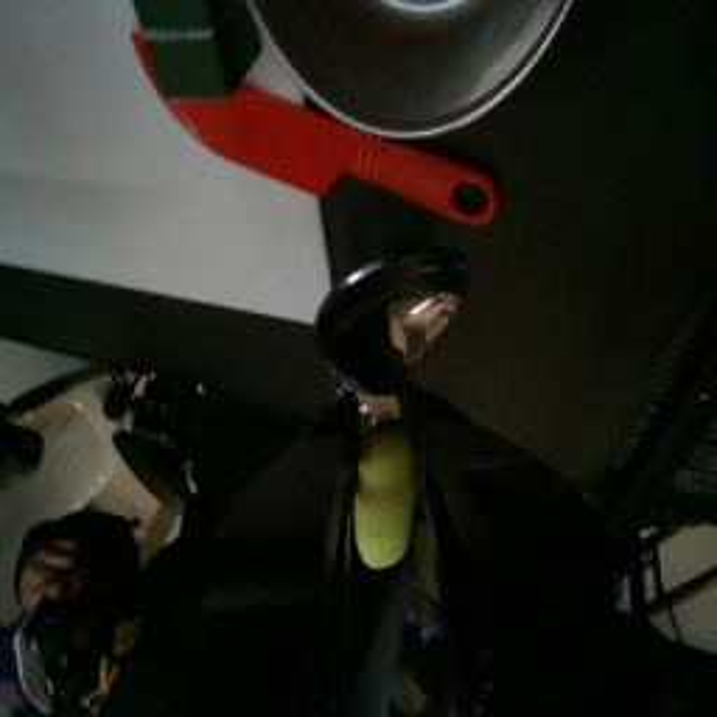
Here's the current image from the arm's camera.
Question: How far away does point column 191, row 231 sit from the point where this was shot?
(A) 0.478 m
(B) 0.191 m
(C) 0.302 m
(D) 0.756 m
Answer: (C)

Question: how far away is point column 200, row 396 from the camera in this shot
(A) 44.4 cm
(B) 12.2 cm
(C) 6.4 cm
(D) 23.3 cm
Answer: (A)

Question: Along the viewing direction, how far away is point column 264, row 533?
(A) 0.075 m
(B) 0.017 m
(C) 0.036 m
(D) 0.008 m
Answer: (A)

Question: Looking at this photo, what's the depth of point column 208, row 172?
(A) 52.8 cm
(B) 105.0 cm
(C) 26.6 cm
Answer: (C)

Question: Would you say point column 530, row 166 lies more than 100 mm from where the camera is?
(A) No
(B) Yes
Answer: (B)

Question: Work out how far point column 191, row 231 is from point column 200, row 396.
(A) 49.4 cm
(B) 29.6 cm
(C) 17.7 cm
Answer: (C)

